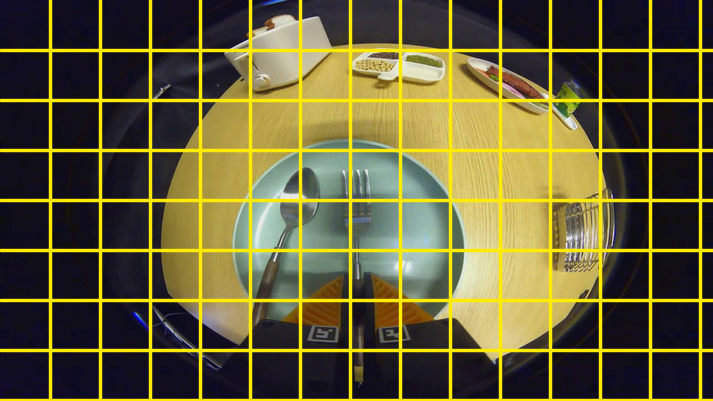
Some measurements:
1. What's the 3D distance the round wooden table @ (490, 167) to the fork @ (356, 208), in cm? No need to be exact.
Measured in 3D, the distance from the round wooden table @ (490, 167) to the fork @ (356, 208) is 15 centimeters.
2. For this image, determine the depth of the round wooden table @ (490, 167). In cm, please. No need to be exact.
Measured from the camera, the round wooden table @ (490, 167) is 16 centimeters away.
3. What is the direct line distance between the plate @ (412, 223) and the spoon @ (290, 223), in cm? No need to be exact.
The distance of the plate @ (412, 223) from the spoon @ (290, 223) is about 11 centimeters.
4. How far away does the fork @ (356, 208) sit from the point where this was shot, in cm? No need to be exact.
The distance between the lens and the fork @ (356, 208) is 15 centimeters.
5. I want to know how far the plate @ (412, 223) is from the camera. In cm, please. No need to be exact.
The plate @ (412, 223) sits 15 centimeters from the camera.
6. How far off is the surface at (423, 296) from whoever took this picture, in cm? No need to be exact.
Seen from the camera, the surface at (423, 296) lies at a depth of 13 centimeters.
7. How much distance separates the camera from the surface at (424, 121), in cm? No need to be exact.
The camera sees the surface at (424, 121) at a depth of 18 centimeters.
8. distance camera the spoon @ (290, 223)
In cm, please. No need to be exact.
The estimated depth of the spoon @ (290, 223) from the camera is 15 centimeters.
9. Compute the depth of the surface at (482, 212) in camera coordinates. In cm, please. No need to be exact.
Along the camera's viewing axis, the surface at (482, 212) is 14 centimeters out.
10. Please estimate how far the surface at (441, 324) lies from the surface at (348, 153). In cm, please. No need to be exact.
The surface at (441, 324) and the surface at (348, 153) are 16 centimeters apart.
